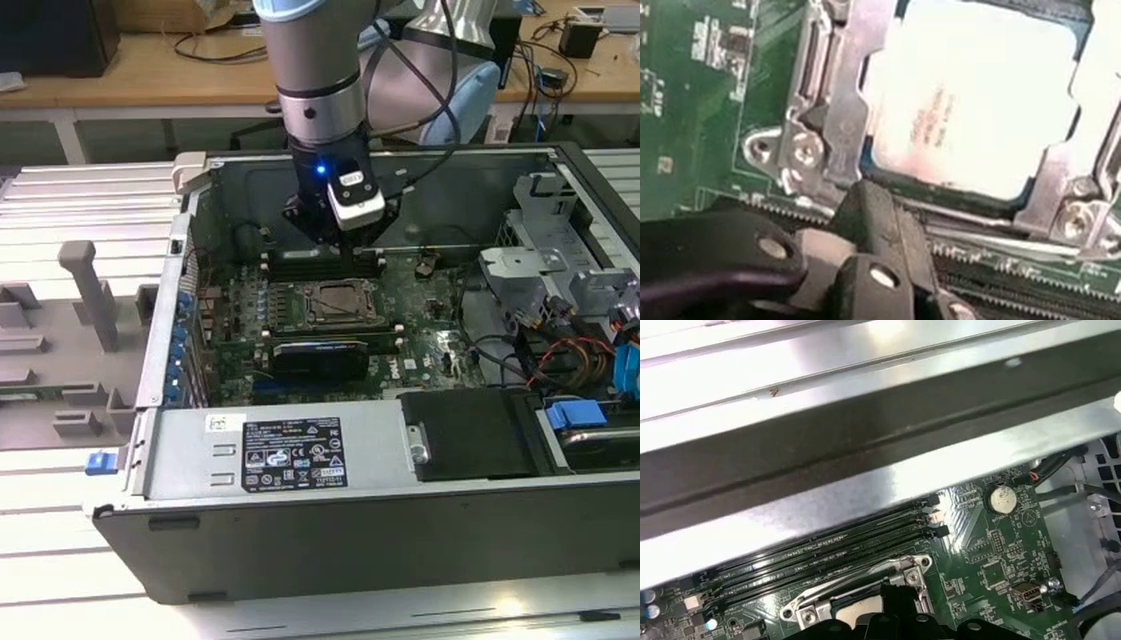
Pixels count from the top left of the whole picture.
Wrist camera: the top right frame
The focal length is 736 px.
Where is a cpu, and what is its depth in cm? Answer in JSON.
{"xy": [984, 84], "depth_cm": 16.9}
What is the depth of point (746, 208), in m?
0.203
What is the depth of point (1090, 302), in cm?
19.8
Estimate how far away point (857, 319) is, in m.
0.105
